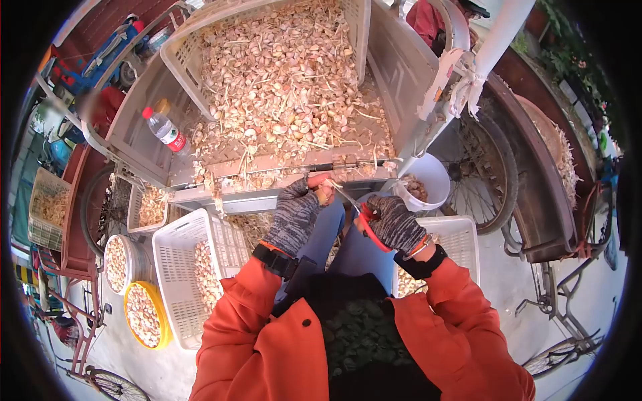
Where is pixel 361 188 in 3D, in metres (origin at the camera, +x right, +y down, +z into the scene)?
(0.140, -0.057, 0.700)

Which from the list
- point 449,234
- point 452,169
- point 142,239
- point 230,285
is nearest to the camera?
point 230,285

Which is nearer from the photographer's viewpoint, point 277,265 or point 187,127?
point 277,265

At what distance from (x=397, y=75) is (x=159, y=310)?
1.191 meters

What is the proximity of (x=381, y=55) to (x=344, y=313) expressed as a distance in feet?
2.457

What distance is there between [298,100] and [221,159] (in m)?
0.282

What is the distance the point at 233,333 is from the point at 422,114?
0.482 meters

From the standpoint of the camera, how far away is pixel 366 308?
0.940 ft

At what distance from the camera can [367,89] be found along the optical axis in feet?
1.971

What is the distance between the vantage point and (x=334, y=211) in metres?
0.490

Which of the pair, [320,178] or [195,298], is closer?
[320,178]

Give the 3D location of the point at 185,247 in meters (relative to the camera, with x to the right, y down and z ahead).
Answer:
(-0.703, 0.223, 0.878)

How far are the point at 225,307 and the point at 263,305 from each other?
0.060 metres

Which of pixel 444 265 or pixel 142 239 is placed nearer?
pixel 444 265

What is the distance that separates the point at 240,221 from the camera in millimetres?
959

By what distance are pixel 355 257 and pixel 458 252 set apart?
2.018 ft

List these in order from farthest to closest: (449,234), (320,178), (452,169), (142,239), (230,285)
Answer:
(142,239) > (449,234) > (452,169) > (320,178) > (230,285)

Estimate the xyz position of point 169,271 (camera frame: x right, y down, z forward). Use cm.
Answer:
(-68.0, 30.0, 69.6)

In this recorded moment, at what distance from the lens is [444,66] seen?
20.6 cm

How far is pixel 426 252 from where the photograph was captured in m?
0.297

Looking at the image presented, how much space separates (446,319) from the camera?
0.250 meters

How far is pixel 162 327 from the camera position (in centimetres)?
53.6

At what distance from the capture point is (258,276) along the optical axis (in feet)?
0.921
